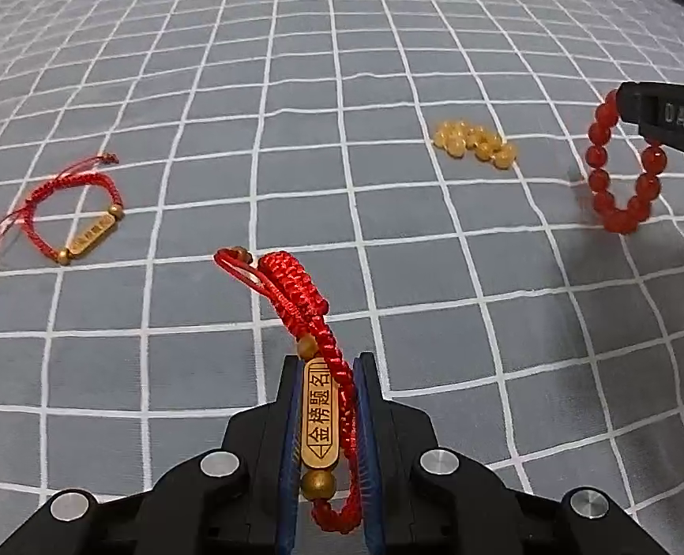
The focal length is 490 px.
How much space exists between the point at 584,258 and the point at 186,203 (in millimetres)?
211

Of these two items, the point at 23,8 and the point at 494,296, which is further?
the point at 23,8

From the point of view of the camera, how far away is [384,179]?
0.840ft

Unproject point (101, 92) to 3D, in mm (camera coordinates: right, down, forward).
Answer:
(-177, -136, 309)

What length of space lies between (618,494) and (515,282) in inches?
4.38

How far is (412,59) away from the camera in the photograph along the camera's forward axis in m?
0.333

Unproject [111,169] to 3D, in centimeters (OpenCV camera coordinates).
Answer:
(-13.6, -6.3, 25.9)

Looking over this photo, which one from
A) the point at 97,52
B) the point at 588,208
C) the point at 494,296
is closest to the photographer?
the point at 494,296

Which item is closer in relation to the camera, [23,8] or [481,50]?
[481,50]

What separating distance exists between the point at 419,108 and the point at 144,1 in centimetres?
32.7

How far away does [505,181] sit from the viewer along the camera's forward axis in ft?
0.854

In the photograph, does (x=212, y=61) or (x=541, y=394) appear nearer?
(x=541, y=394)

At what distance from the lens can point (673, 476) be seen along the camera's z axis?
171mm

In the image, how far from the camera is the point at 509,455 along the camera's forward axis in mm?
178

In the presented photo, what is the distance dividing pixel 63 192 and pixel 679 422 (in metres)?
0.352

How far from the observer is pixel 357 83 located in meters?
0.311

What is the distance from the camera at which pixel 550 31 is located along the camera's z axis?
38.1cm

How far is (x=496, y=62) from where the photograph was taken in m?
0.337

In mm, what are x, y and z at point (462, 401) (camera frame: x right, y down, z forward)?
(49, 51, 190)

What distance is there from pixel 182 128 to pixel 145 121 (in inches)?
1.19

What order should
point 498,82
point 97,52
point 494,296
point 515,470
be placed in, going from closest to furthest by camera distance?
1. point 515,470
2. point 494,296
3. point 498,82
4. point 97,52

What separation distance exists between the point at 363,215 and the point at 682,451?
7.85 inches

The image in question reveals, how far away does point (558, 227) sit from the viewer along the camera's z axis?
243mm
